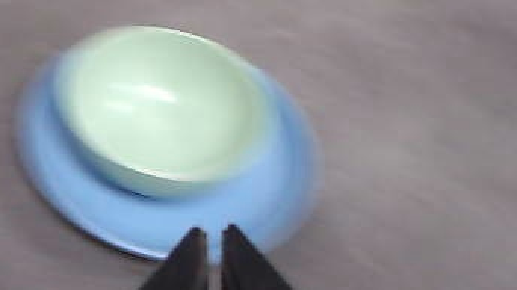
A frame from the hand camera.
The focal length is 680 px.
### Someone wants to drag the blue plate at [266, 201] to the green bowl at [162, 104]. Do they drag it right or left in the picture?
Left

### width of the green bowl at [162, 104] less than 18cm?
Yep

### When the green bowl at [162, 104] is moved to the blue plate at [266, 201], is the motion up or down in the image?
Down

